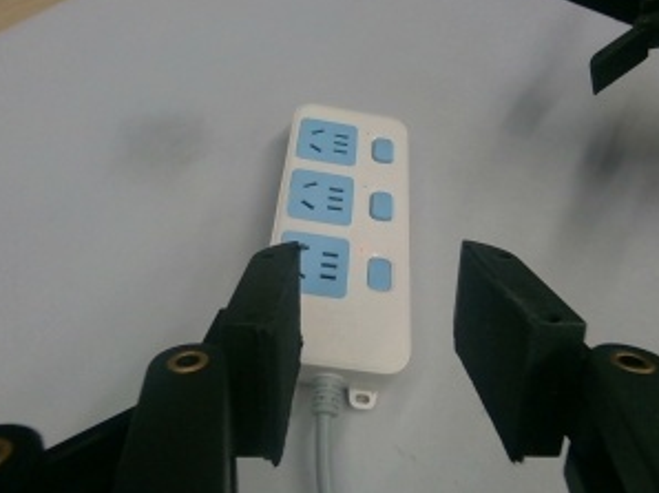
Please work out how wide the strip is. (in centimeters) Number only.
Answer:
7.0
